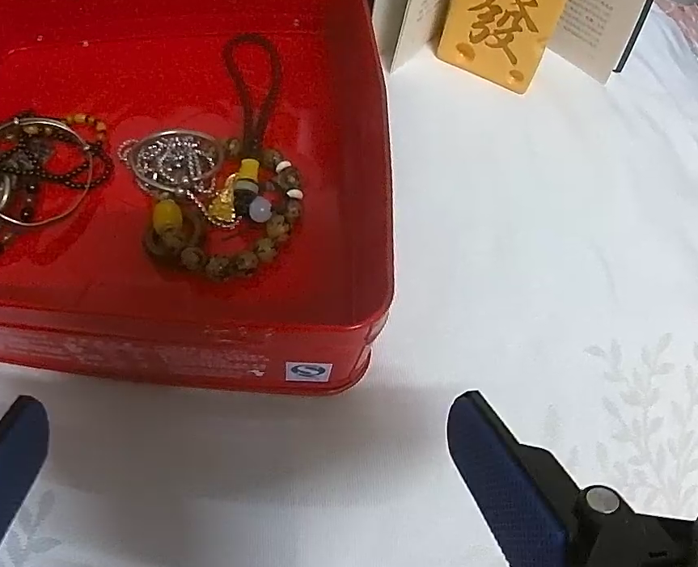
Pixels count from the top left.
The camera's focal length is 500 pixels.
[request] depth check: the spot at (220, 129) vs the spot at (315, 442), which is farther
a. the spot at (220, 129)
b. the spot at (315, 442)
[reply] a
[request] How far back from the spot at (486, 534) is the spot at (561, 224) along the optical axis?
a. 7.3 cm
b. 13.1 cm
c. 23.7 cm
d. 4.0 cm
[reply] a
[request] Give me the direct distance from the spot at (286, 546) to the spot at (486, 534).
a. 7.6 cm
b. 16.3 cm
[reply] a
